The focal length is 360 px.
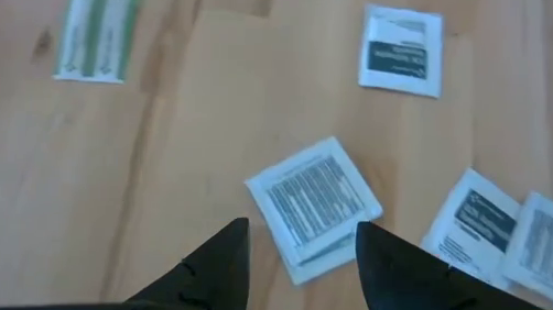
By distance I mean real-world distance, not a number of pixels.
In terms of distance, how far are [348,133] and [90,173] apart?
0.470 feet

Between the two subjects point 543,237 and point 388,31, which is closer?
point 543,237

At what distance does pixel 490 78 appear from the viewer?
0.727 feet

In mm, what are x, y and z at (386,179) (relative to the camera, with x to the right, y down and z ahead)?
(61, 14, 198)

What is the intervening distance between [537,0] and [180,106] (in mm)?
244

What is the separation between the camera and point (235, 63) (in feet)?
0.703

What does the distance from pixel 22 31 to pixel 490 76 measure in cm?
28.4

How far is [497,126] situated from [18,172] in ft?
0.890

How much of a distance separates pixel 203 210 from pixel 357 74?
0.121m

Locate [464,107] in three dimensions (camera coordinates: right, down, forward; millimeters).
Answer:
(113, -29, 215)

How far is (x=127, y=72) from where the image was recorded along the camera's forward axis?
0.208 metres

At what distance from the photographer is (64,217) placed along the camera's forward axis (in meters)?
0.182

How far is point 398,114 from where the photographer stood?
0.690 ft

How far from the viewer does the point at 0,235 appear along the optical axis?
0.177 metres

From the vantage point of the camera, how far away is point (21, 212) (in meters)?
0.181

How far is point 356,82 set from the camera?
0.705 ft

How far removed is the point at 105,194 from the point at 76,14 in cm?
11.4

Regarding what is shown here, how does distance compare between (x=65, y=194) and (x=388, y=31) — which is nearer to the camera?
(x=65, y=194)

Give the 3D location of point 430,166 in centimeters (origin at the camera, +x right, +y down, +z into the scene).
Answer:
(8.7, 0.7, 20.2)

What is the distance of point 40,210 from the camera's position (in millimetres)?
182

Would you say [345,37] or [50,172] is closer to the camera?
[50,172]
